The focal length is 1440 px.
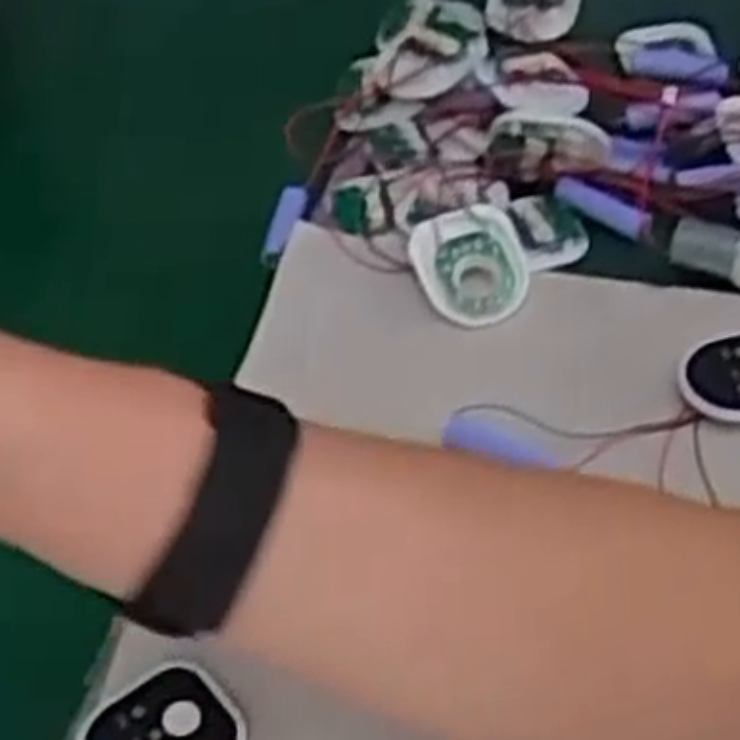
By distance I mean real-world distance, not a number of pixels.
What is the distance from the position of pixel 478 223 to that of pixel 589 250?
5.5 cm

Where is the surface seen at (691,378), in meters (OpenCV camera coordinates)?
(0.138, 0.004, 0.620)

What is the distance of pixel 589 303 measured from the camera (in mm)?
672

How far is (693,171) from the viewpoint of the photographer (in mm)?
705

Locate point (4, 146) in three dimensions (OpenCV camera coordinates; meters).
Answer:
(-0.260, -0.159, 1.042)

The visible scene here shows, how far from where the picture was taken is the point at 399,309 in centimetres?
67.4

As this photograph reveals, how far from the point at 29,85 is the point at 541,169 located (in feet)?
1.482

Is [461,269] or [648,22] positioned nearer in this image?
[461,269]

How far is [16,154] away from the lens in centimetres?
105.7

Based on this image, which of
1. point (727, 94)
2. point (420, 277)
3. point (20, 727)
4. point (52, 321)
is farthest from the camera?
point (52, 321)

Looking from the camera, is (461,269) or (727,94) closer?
(461,269)

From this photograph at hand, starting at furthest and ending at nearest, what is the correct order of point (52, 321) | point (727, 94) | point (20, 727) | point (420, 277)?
point (52, 321)
point (727, 94)
point (420, 277)
point (20, 727)

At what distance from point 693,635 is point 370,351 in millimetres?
288

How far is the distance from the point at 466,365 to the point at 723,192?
0.515 ft

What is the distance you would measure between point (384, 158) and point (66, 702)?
0.319 meters

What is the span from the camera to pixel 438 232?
677 millimetres

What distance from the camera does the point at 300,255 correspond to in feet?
2.250

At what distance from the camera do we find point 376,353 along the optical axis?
66.0 centimetres

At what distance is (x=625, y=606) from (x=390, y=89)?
429 millimetres

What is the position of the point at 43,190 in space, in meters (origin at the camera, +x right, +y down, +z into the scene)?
(-0.247, -0.135, 1.101)

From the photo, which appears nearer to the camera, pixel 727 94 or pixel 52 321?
pixel 727 94

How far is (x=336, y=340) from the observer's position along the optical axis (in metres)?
0.660

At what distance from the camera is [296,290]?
2.202 feet
